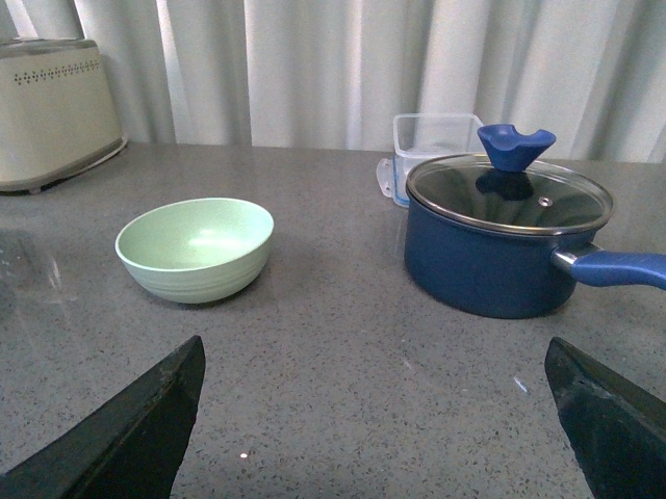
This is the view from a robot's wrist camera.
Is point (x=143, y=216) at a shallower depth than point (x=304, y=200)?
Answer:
Yes.
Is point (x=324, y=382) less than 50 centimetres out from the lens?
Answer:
Yes.
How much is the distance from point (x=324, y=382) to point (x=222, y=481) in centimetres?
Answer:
9.1 centimetres.
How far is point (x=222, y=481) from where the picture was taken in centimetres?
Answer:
22.9 centimetres.
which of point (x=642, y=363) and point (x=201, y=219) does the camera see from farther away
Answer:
Point (x=201, y=219).
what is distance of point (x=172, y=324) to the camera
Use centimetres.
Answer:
34.3 centimetres.
